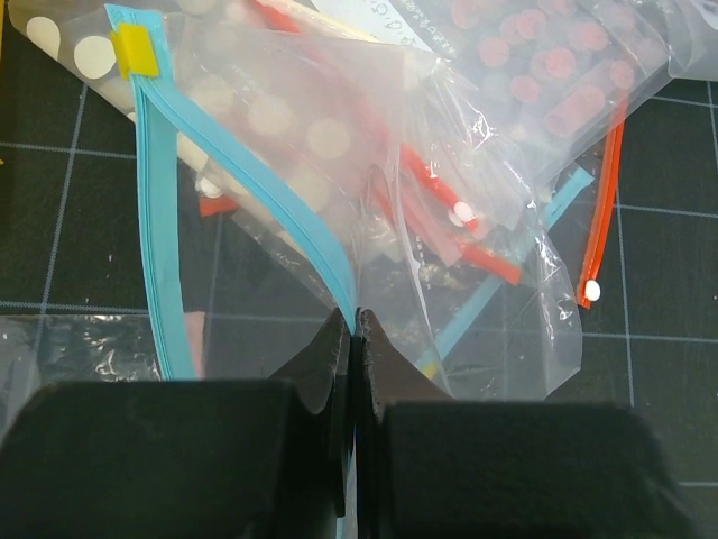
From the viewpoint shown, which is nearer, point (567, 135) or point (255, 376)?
point (255, 376)

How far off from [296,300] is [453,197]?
13.6 centimetres

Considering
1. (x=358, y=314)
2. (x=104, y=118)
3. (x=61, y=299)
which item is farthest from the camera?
(x=104, y=118)

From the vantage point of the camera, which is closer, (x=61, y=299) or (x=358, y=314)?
(x=358, y=314)

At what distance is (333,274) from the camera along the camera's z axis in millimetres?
124

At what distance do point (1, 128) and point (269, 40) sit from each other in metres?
0.193

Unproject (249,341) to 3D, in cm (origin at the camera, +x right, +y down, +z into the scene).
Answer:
(-7.5, 4.9, 29.6)

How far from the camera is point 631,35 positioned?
37.3 cm

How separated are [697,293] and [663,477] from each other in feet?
1.369

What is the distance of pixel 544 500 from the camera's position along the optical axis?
0.030m

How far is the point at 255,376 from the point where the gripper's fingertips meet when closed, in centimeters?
16.7

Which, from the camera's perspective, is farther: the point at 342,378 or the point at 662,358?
the point at 662,358

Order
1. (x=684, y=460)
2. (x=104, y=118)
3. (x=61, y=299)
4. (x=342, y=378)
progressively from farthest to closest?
(x=684, y=460) > (x=104, y=118) > (x=61, y=299) > (x=342, y=378)

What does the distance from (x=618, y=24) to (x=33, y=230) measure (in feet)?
1.588

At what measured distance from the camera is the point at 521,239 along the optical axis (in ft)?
1.097

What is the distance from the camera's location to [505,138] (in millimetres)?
344

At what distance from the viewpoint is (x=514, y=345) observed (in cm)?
32.6

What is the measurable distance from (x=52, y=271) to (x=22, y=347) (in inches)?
1.98

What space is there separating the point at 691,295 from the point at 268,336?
1.123 ft

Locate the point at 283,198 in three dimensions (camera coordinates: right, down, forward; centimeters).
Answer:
(-2.1, -2.0, 12.2)

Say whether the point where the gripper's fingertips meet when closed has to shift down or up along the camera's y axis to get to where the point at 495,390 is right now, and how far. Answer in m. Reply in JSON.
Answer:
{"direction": "down", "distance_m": 0.070}

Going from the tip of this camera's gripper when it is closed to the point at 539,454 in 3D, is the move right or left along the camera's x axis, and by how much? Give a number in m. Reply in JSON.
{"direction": "right", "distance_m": 0.016}

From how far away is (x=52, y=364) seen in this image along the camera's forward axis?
0.274 meters

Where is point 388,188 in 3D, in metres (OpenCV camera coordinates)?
(0.020, -0.057, 0.312)

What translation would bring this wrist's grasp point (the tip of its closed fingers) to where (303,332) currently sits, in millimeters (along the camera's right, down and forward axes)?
(-37, 26, 154)

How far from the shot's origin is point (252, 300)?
0.302 metres

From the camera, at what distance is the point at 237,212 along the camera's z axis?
310 mm
